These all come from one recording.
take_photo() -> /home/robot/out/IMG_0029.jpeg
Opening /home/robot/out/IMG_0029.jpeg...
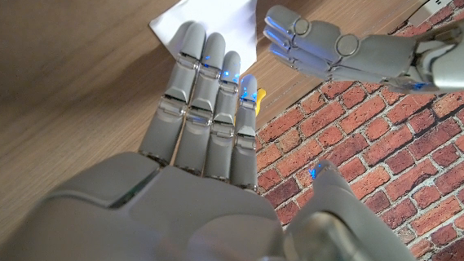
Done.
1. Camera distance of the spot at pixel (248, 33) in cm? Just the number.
17.9
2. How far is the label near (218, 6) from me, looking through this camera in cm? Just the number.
13.2
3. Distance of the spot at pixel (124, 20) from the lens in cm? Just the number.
10.2
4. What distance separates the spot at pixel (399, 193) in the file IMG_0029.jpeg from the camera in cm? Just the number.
64.2
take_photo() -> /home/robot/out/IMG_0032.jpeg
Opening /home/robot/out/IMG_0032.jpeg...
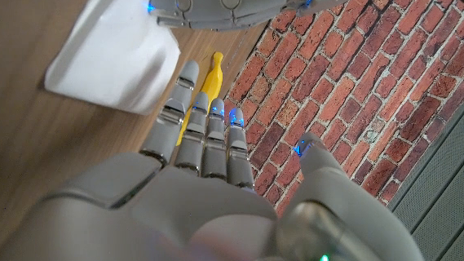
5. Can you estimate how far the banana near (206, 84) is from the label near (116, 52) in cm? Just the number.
22.9
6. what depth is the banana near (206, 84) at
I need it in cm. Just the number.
34.6
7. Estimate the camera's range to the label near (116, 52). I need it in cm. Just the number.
12.1
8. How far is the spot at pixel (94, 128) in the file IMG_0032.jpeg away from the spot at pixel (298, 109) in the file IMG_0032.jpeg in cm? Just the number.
69.8
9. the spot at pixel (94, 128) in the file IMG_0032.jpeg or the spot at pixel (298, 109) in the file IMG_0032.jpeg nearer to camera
spot at pixel (94, 128) in the file IMG_0032.jpeg
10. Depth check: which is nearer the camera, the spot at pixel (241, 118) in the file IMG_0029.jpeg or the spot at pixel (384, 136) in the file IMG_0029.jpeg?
spot at pixel (241, 118) in the file IMG_0029.jpeg
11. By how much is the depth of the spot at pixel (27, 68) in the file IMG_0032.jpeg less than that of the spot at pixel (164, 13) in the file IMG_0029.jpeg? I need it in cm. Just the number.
3.0
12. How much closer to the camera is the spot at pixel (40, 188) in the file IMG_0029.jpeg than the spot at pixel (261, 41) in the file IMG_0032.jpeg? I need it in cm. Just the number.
53.5
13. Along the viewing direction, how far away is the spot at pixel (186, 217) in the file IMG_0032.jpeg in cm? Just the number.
6.0
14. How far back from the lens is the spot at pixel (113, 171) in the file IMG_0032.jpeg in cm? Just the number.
6.6
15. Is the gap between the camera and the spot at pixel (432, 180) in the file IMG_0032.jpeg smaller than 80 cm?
no
